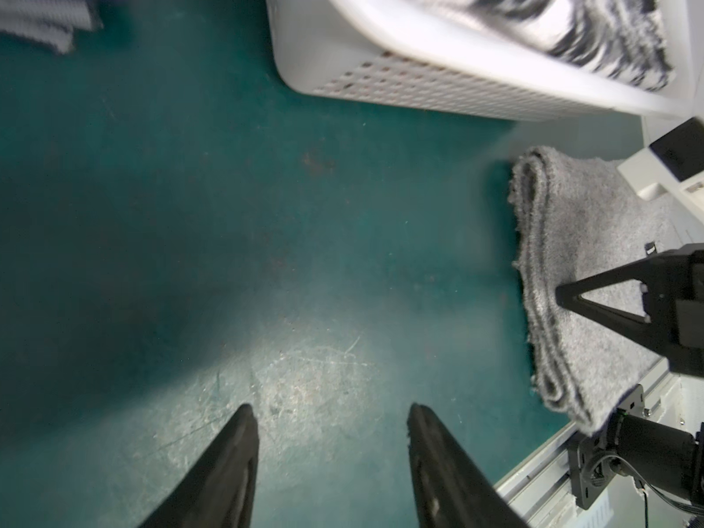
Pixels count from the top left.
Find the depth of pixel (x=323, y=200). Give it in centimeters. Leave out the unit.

17.9

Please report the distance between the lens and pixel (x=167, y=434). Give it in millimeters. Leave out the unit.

133

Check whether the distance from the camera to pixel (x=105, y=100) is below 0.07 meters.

No.

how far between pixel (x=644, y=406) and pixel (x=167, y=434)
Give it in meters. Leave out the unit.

0.551

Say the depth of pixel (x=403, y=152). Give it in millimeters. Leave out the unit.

215

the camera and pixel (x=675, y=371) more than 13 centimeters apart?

Yes.

